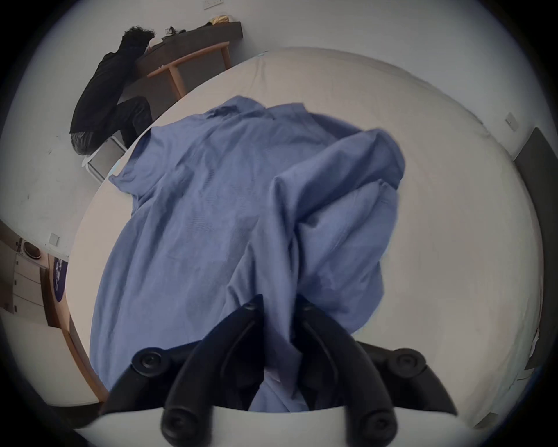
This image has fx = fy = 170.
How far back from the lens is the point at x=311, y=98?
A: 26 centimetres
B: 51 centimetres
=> A
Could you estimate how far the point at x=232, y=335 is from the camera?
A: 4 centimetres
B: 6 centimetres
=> B
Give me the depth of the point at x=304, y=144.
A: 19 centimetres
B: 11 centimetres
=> A
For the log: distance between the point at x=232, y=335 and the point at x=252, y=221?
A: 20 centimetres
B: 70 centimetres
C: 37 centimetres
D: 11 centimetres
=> D
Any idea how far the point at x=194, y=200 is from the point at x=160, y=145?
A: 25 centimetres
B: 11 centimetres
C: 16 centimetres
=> C
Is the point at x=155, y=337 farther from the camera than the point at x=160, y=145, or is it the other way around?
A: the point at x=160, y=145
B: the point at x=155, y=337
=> A
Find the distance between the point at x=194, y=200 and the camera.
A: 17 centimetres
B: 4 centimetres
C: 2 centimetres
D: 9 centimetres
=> A
